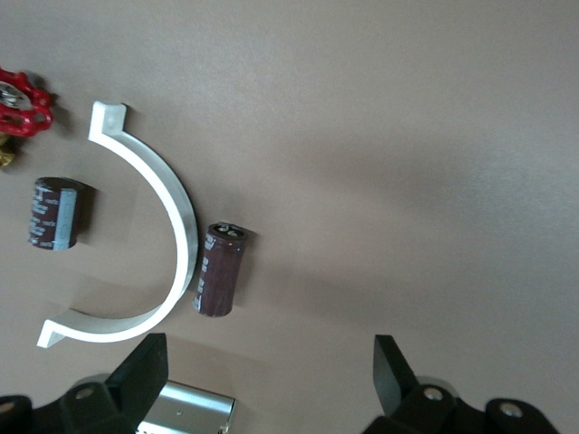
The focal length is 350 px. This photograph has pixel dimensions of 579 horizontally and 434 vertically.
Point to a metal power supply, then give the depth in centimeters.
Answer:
[186, 410], 28.2 centimeters

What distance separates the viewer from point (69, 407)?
0.10 metres

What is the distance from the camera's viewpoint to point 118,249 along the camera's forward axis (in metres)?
0.27

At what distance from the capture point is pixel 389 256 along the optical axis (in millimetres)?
255

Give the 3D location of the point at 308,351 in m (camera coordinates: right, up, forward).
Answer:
(0.013, -0.105, 0.282)

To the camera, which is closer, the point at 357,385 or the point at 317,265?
the point at 317,265

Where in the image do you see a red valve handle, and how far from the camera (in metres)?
(23, 99), 0.224 metres

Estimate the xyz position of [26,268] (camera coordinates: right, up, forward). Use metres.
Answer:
(-0.217, -0.039, 0.284)

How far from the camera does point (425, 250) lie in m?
0.25

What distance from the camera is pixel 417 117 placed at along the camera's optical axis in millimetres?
229

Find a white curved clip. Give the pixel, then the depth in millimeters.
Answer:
[186,231], 244 millimeters

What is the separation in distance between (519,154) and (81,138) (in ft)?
1.00

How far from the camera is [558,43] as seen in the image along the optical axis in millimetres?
211

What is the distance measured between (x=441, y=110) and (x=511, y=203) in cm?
8.1

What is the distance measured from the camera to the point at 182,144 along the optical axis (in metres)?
0.25

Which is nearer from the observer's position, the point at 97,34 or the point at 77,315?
the point at 97,34

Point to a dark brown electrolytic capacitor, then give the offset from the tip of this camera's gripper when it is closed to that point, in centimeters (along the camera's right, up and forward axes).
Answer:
(221,268), offset (-3.8, 3.0, 7.4)

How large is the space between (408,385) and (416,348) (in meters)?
0.17

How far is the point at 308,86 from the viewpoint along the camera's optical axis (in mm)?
230

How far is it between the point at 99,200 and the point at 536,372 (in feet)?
1.18

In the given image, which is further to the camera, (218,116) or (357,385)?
(357,385)
